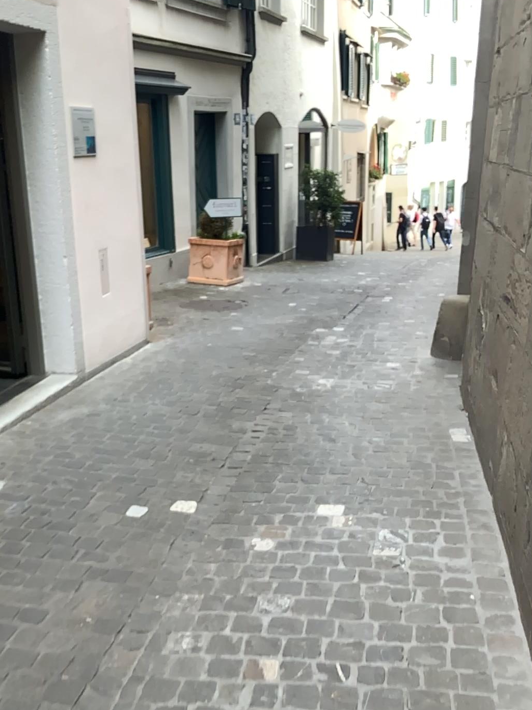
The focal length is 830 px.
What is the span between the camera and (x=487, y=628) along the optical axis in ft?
8.37

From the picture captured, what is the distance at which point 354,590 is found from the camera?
2836 mm

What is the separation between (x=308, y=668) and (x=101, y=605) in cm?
78

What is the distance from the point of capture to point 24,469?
3.92 metres

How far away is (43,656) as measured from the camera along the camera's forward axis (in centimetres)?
251

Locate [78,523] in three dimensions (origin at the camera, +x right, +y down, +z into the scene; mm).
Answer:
(-768, 691, 3392)

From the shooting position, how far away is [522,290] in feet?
10.5

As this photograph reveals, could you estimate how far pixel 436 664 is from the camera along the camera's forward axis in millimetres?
2401

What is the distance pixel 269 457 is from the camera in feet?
13.7

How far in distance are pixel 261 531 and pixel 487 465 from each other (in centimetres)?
115

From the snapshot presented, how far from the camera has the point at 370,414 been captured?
189 inches

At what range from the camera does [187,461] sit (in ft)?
13.5

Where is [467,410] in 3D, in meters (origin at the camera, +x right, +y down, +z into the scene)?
(1.12, 0.31, 4.62)

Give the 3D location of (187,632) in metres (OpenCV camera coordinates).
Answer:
(-0.25, 0.88, 2.62)
